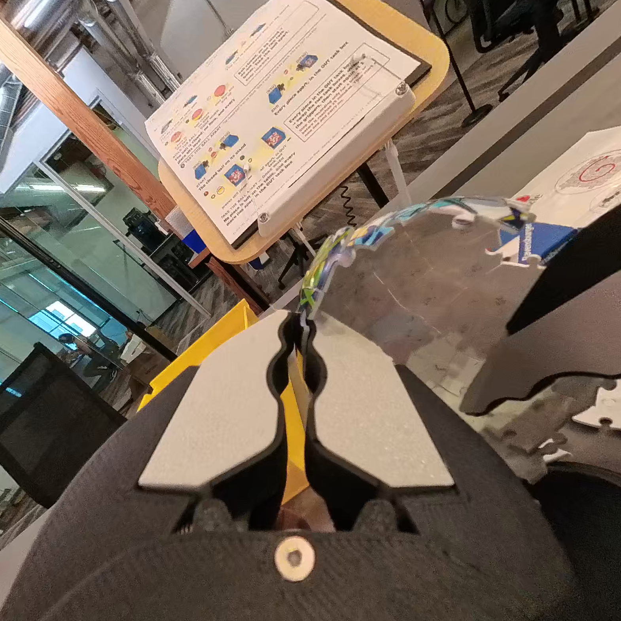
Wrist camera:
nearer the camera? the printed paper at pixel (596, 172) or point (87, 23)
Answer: printed paper at pixel (596, 172)
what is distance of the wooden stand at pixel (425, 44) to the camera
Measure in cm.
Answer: 37.9
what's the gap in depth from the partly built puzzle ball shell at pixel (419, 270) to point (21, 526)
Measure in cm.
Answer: 307.7
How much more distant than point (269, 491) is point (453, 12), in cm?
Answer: 407.0
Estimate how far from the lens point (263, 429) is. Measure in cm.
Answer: 7.2
